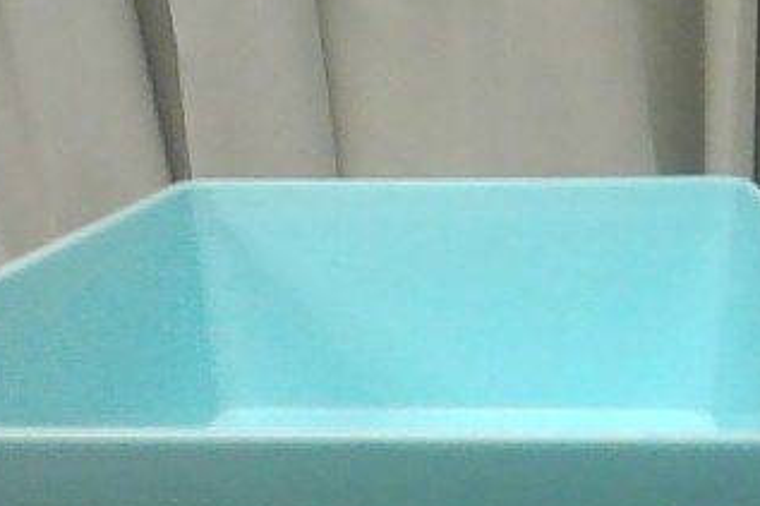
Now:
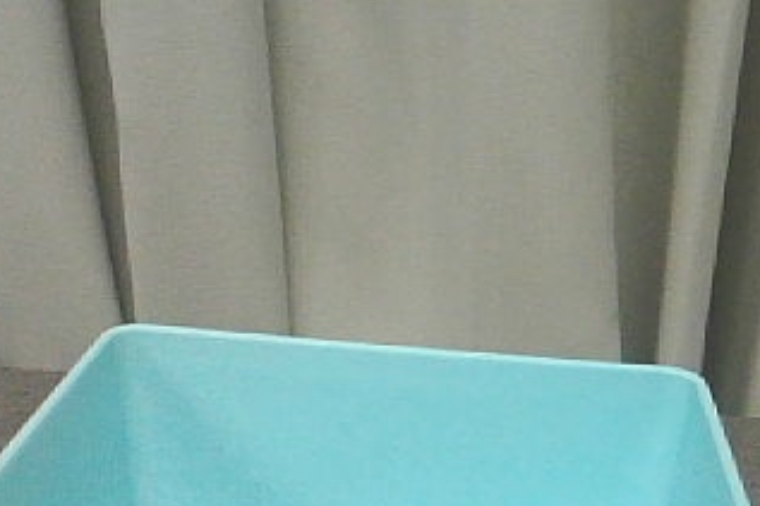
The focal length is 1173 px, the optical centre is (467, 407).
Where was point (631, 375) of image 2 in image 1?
[681, 186]
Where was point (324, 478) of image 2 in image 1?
[391, 322]
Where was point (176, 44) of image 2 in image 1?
out of view
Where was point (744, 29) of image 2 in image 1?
out of view
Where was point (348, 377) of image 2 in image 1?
[408, 213]
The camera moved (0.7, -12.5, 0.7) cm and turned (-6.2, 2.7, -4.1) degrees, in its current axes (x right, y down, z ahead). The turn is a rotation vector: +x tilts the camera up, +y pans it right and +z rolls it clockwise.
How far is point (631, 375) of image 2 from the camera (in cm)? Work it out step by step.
Same point in image 1: (681, 186)
Lens distortion: small
With the camera's turn undone = (681, 186) rotated by (6.2, -2.7, 4.1) degrees = (649, 68)
Parallax in y = 68 - 375 = -307 px
Pixels from centre = 68 - 407 = -339 px
Depth = (focal length × move down - pixels from centre × move ahead) / parallax = (1173 × (-12.5) - (-339) × 0.7) / (-307) = (-14662.5 - (-237.3)) / (-307) = -14425.2 / (-307) = 47.0 cm
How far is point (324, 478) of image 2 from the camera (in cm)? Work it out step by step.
Same point in image 1: (391, 322)
Lens distortion: small
With the camera's turn undone = (391, 322) rotated by (6.2, -2.7, 4.1) degrees = (345, 185)
Parallax in y = 185 - 478 = -293 px
Pixels from centre = 185 - 407 = -222 px
Depth = (focal length × move down - pixels from centre × move ahead) / parallax = (1173 × (-12.5) - (-222) × 0.7) / (-293) = (-14662.5 - (-155.4)) / (-293) = -14507.1 / (-293) = 49.5 cm
